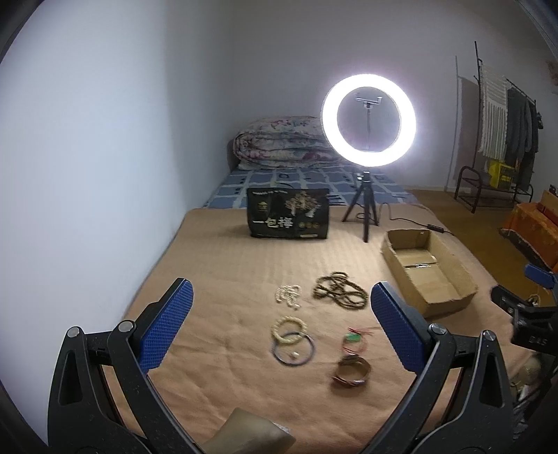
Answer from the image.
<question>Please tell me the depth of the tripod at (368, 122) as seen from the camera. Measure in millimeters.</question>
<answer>494</answer>
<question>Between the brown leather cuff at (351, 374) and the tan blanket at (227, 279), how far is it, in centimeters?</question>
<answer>33.6</answer>
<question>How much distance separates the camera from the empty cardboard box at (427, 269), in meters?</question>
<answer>0.453</answer>
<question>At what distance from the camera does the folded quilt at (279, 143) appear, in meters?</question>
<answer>1.270</answer>
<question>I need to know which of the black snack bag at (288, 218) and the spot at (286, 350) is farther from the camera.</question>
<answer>black snack bag at (288, 218)</answer>
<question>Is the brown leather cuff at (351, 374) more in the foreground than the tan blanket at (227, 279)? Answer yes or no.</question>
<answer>Yes</answer>
